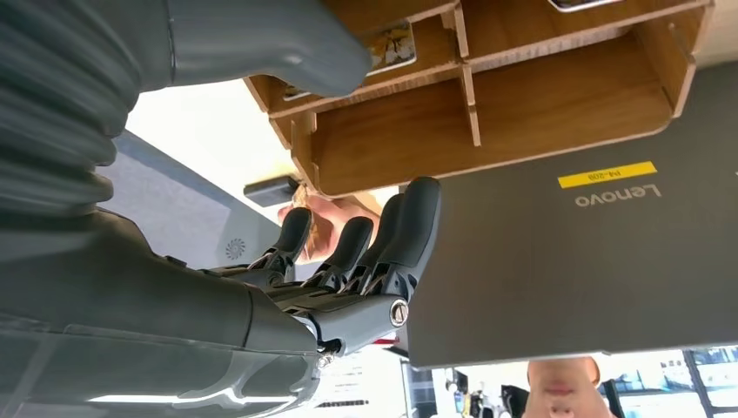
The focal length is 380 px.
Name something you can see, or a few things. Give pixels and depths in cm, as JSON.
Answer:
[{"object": "tray", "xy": [522, 114], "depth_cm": 20.9}]

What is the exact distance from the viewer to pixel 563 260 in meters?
0.28

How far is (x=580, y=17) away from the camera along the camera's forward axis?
6.38 inches

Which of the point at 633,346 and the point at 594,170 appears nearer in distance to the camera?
the point at 633,346

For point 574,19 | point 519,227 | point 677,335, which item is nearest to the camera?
point 574,19

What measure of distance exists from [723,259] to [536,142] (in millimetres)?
170

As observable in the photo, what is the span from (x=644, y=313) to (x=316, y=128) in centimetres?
24.8

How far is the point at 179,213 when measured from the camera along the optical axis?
2069 mm

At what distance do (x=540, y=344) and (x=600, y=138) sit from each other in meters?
0.14

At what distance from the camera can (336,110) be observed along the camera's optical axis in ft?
0.83

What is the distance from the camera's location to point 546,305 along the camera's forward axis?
264mm

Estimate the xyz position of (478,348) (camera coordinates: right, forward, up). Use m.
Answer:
(0.077, 0.261, -0.094)

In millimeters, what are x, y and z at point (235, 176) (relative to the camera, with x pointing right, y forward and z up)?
(-162, 456, 46)

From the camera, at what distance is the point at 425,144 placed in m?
0.22

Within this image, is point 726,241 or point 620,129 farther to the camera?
point 726,241

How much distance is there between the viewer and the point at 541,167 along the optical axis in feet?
1.10

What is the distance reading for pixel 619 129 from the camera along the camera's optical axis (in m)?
0.19

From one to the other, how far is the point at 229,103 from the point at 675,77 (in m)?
0.31
